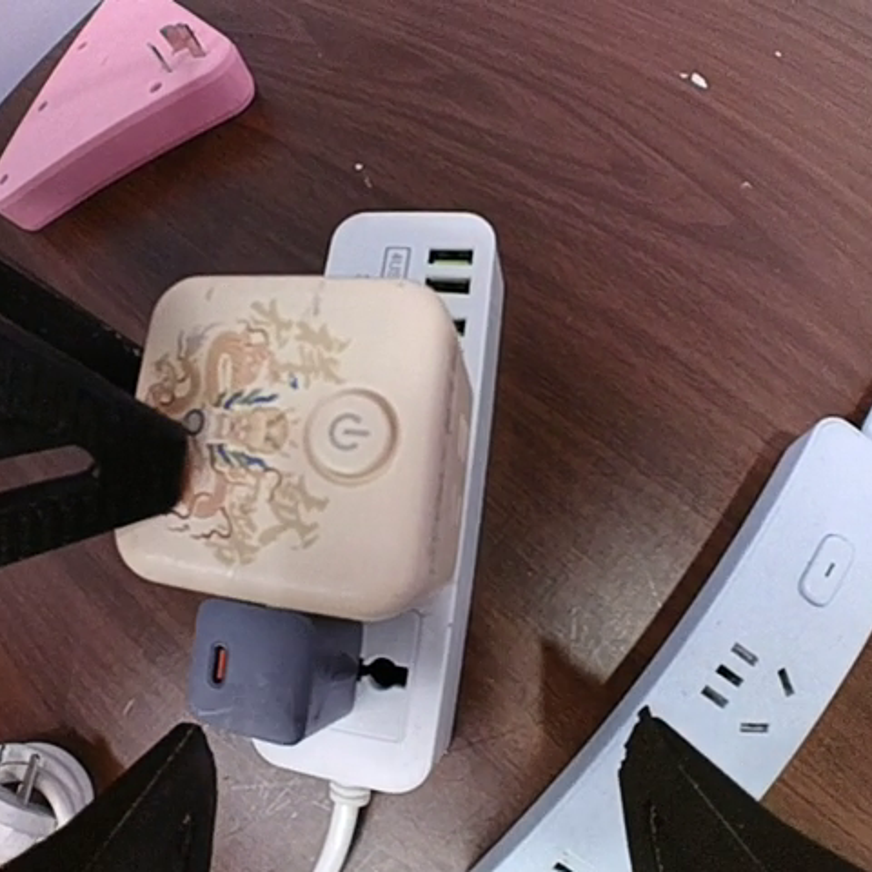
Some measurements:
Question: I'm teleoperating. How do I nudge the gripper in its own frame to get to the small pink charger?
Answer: Shift 11.5cm to the left, 13.9cm up and 20.0cm forward.

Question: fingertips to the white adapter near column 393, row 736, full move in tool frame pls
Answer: The TCP reaches the white adapter near column 393, row 736 after a tool-frame translation of 0.6cm to the left, 3.6cm down and 3.4cm forward.

